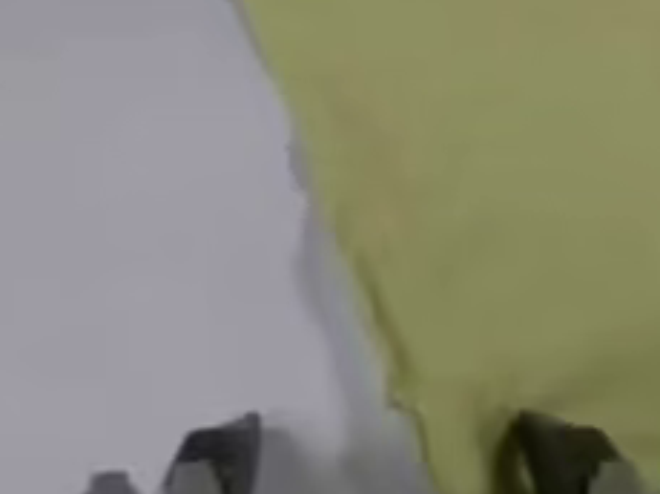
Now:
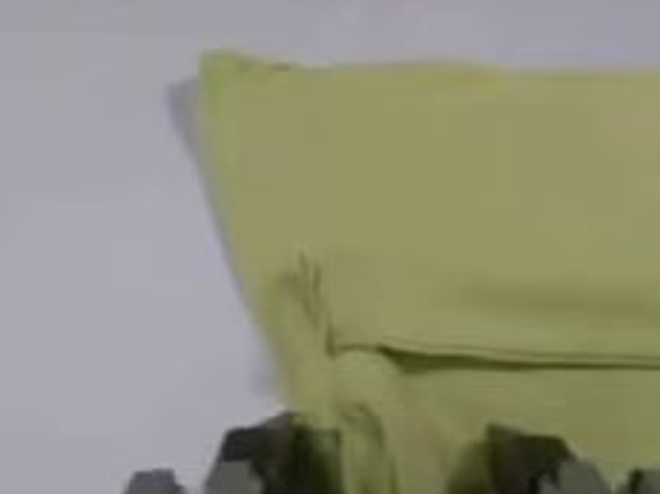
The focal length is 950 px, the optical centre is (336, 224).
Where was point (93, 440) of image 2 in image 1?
[97, 225]
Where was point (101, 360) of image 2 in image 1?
[109, 178]
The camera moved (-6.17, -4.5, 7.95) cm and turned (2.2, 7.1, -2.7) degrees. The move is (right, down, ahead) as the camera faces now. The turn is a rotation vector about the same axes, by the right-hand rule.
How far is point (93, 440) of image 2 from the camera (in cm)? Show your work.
In image 1: (97, 225)
Lens distortion: small
With the camera's turn undone = (97, 225) rotated by (-2.2, -7.1, 2.7) degrees = (-34, 248)
Parallax in y = 248 - 440 = -192 px
Pixels from centre = 248 - 224 = 24 px
Depth = (focal length * move down - pixels from centre * move ahead) / parallax = (950 * (-4.5) - 24 * 7.95) / (-192) = (-4275 - 190.8) / (-192) = -4465.8 / (-192) = 23.3 cm
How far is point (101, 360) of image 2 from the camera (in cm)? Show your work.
In image 1: (109, 178)
Lens distortion: small
With the camera's turn undone = (109, 178) rotated by (-2.2, -7.1, 2.7) degrees = (-18, 200)
Parallax in y = 200 - 360 = -160 px
Pixels from centre = 200 - 224 = -24 px
Depth = (focal length * move down - pixels from centre * move ahead) / parallax = (950 * (-4.5) - (-24) * 7.95) / (-160) = (-4275 - (-190.8)) / (-160) = -4084.2 / (-160) = 25.5 cm
